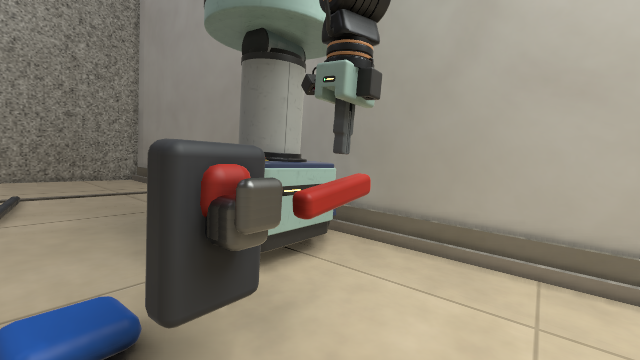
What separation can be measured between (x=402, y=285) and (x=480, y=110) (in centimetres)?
51.0

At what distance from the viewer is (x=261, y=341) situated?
421mm

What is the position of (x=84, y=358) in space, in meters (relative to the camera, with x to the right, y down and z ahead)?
(-0.262, 0.199, 0.337)

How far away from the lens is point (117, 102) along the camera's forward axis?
1909 millimetres

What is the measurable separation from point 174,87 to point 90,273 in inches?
54.91

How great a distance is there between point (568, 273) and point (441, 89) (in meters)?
0.547

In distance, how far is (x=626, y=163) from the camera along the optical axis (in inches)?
25.45

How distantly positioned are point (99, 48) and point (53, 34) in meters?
0.211

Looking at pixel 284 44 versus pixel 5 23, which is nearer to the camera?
pixel 284 44

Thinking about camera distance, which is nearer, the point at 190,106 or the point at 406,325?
the point at 406,325

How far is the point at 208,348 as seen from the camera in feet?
1.308

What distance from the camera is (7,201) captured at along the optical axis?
1.041 m

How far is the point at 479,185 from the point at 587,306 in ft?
1.099

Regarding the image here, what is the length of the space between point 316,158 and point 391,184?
313 mm

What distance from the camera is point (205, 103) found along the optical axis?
1555 millimetres

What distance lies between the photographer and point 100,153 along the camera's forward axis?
1866 millimetres

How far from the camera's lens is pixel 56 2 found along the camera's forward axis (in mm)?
1630

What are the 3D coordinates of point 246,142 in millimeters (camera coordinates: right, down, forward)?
(-176, -90, 726)

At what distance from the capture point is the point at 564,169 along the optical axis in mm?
708

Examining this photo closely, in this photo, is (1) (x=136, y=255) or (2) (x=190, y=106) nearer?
(1) (x=136, y=255)

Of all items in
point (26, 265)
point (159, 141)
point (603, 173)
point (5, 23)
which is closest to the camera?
point (159, 141)

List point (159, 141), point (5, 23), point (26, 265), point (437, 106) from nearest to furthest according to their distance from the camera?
point (159, 141), point (26, 265), point (437, 106), point (5, 23)

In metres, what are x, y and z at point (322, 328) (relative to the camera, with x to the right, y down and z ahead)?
(0.004, 0.227, 0.462)
